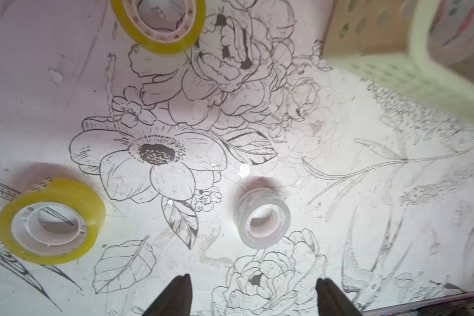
Lining my fingers up with the small yellow tape roll @ (x=68, y=193) takes a sideways move of 0.114 metres left.
The small yellow tape roll @ (x=68, y=193) lies ahead of the gripper tips, along the gripper axis, by 0.049 metres.
